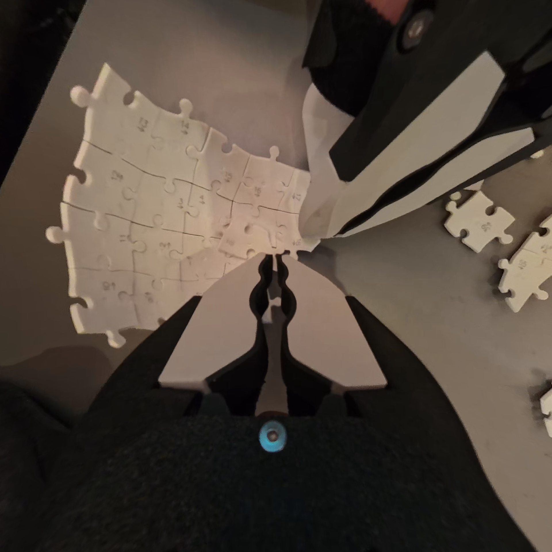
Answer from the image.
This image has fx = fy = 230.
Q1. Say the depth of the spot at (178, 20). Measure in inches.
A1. 5.5 inches

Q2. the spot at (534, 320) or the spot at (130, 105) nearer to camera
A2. The spot at (130, 105)

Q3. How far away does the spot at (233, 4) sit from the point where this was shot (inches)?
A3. 5.4 inches

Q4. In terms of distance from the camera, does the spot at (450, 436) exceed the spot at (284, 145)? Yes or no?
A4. No

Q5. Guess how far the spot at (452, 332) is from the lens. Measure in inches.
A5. 5.8 inches

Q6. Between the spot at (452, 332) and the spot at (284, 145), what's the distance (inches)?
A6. 6.2 inches

